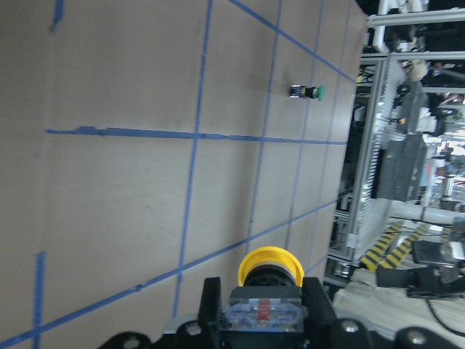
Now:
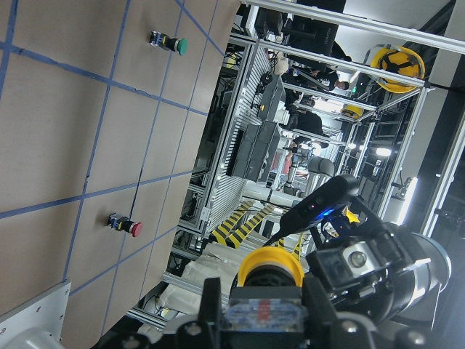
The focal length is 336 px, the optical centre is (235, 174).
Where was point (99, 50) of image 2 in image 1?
[253, 116]
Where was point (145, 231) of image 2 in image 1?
hidden
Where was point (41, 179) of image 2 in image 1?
[220, 230]
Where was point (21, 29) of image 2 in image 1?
[202, 119]
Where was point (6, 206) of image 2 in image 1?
[199, 255]
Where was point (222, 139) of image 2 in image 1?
[362, 161]
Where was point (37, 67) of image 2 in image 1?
[213, 144]
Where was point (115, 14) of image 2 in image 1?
[263, 83]
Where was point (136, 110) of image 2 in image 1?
[283, 156]
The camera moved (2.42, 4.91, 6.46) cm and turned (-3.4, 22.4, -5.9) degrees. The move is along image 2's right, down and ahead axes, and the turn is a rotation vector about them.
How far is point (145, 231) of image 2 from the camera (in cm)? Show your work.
In image 1: hidden, so can't triangulate
Depth ≈ 109.6 cm
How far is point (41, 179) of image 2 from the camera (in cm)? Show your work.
In image 1: (220, 230)
Lens distortion: small
Without the rotation = (220, 230) rotated by (3.4, -22.4, 5.9) degrees = (74, 205)
Shift in x = 74 − 41 = 33 px
Pixels from centre = 74 − 235 = -161 px
Depth = (focal length × move right − pixels from centre × move ahead) / shift = (336 × 2.42 − (-161) × 6.46) / 33 = (813.12 − (-1040.06)) / 33 = 1853.18 / 33 = 56.2 cm
